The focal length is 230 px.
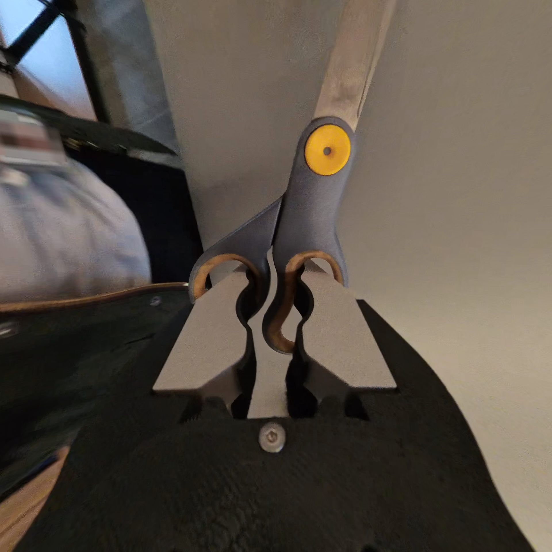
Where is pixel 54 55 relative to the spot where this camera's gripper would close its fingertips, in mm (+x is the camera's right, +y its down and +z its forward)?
(-1232, -1215, 1134)

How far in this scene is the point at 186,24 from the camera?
313mm

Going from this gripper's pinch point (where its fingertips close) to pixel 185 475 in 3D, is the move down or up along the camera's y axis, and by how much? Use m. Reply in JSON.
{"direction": "down", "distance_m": 0.052}

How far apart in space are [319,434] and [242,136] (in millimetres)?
355

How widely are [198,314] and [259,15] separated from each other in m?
0.381

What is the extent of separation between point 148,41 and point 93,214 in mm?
1477

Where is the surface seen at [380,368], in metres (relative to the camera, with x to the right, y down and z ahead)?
(0.031, 0.027, 0.068)

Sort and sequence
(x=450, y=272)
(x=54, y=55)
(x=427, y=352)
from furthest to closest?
(x=54, y=55) > (x=427, y=352) > (x=450, y=272)

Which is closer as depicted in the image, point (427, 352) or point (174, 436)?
point (174, 436)

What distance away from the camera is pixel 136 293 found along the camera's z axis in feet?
0.902

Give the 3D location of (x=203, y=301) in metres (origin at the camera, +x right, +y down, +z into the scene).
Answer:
(-0.030, 0.010, 0.095)

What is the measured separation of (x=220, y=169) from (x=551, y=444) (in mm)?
527

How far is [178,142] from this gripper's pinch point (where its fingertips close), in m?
0.318

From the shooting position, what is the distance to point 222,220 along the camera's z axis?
1.173 ft

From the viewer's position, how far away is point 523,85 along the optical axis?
212 millimetres

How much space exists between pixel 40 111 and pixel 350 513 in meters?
0.406

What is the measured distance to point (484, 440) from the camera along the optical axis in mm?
285

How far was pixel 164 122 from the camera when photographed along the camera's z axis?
1.226 metres

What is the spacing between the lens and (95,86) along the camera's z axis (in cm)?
130.8

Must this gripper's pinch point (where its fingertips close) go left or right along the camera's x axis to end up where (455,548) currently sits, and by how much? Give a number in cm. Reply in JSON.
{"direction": "right", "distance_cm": 3.0}

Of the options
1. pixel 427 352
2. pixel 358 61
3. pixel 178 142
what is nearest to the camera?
pixel 358 61

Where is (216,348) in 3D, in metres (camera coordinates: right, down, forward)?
(-0.019, 0.023, 0.075)

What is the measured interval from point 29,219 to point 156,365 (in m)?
0.266

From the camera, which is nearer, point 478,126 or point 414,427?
point 414,427

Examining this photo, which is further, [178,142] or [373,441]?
[178,142]

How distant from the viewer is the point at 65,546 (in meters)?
0.037

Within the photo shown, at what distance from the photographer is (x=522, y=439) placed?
0.269 m
